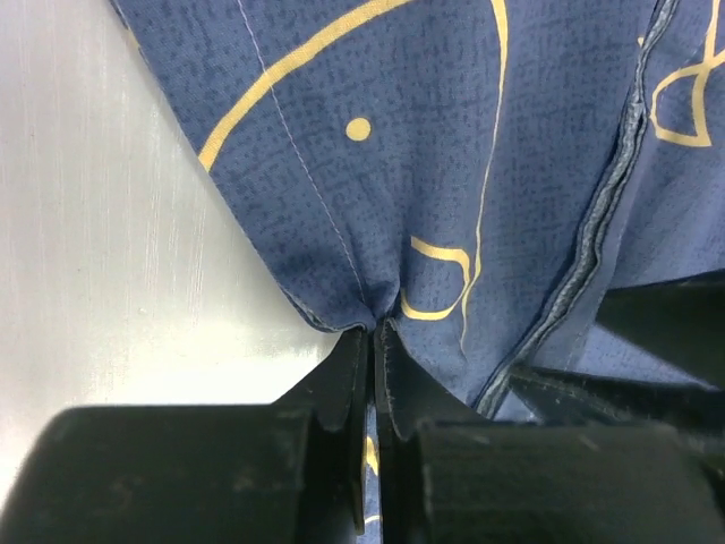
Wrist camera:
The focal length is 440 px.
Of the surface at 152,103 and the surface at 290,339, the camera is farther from the surface at 290,339.
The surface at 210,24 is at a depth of 9.2 centimetres.
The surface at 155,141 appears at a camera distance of 9.6 centimetres.
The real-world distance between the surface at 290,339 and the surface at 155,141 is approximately 6.6 centimetres.
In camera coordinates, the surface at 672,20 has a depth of 13.5 centimetres.
